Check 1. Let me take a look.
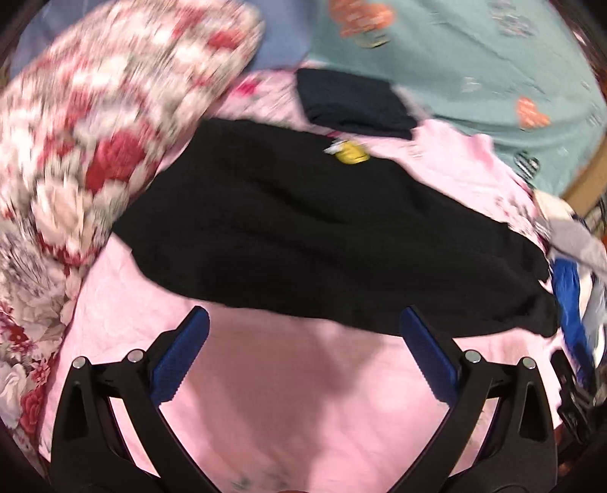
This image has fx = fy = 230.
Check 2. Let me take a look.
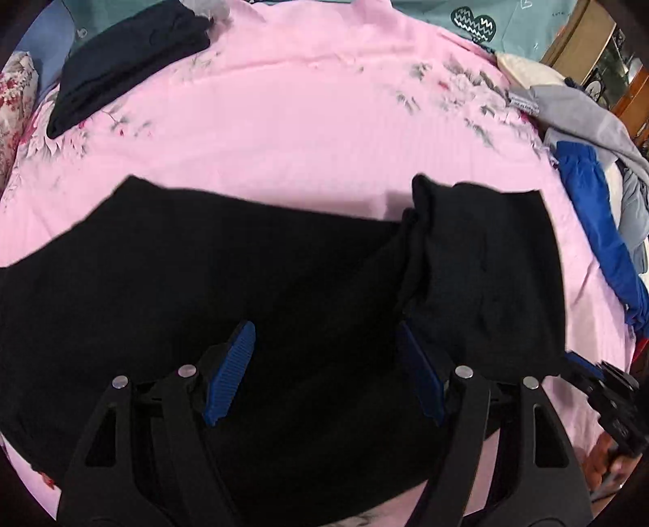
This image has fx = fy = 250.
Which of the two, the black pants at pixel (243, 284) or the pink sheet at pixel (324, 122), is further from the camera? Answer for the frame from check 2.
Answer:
pink sheet
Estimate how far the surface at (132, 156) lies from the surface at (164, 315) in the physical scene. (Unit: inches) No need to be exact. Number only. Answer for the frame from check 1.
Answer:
6
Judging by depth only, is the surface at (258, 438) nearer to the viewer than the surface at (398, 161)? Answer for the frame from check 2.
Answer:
yes
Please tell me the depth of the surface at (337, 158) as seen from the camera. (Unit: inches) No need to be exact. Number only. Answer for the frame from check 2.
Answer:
7
